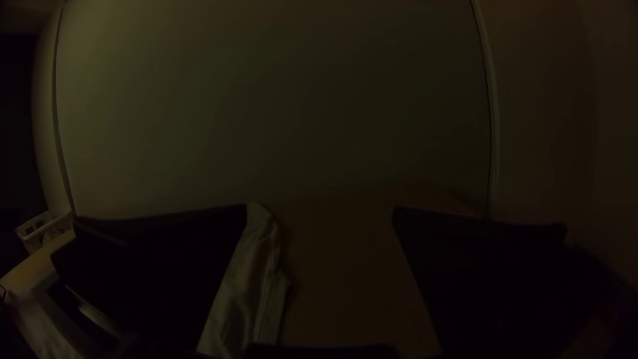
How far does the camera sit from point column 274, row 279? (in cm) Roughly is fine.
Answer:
29 cm
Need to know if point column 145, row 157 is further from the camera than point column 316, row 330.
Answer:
yes
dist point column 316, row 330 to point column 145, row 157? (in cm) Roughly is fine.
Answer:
70 cm
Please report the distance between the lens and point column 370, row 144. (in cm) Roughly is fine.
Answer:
56 cm
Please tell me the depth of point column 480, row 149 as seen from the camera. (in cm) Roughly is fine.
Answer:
57 cm
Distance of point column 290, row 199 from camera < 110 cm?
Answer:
yes
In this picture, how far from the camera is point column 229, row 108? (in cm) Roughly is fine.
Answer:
54 cm
